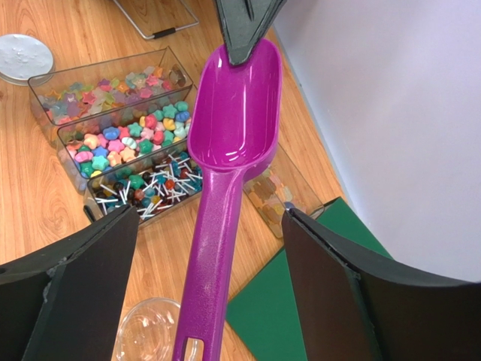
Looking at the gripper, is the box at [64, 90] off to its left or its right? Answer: left
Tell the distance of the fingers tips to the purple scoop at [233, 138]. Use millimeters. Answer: ~87 millimeters
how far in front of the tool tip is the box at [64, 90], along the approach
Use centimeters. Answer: ~31.7 centimeters
